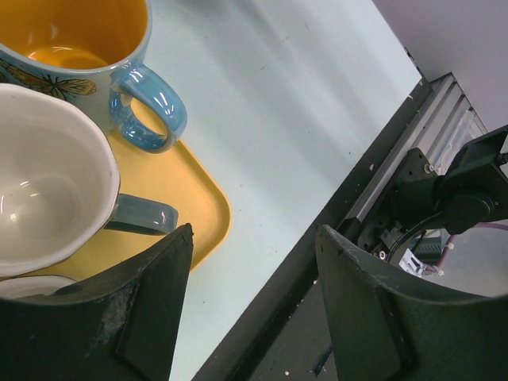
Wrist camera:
If I draw an arrow from the gripper to the mug located at [76, 51], does it point left or right?
left

If the photo were flipped upside down, which of the mug located at [76, 51] or the handle located at [135, 214] would end up nearer the top edge?
the handle

If the robot kept only the right half of the image, would the handle located at [135, 214] still be visible?
no

